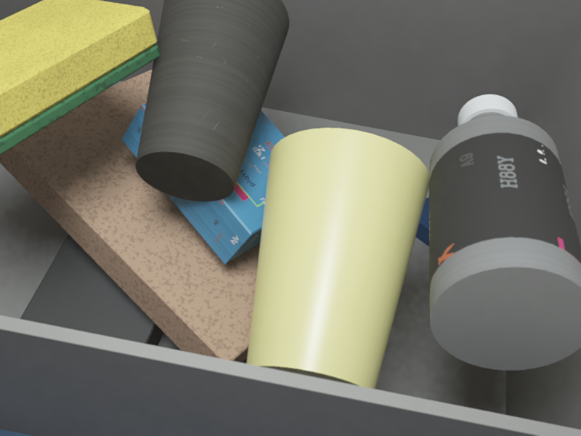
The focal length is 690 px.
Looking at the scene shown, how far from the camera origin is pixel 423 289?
43.6cm

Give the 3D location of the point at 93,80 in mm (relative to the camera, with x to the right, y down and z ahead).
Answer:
(-89, -62, 309)

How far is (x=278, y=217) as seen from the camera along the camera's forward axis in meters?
0.312

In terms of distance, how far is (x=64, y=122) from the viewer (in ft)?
1.321

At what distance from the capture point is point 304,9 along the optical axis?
421mm

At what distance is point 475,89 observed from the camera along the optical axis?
0.451 meters

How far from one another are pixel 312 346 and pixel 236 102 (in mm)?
122

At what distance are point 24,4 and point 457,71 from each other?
0.290m

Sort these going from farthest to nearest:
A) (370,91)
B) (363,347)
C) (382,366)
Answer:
(370,91), (382,366), (363,347)

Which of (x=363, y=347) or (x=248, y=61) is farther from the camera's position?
(x=248, y=61)

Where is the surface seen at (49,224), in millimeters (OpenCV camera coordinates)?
(-155, 4, 441)

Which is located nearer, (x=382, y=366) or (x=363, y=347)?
(x=363, y=347)

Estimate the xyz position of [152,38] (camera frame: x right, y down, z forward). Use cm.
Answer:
(-6.7, -8.6, 33.0)

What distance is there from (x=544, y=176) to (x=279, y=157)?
4.70 inches

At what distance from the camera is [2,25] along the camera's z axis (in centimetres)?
33.0

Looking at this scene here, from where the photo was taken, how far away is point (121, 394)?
0.893 feet

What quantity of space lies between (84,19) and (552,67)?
278mm

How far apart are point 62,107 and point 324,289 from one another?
13.8cm

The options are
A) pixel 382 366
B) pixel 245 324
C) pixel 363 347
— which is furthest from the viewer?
pixel 382 366

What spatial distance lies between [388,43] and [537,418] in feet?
0.774

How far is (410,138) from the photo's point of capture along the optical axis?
1.637ft

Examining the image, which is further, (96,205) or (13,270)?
(13,270)

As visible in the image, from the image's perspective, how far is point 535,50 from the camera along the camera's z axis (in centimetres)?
41.5
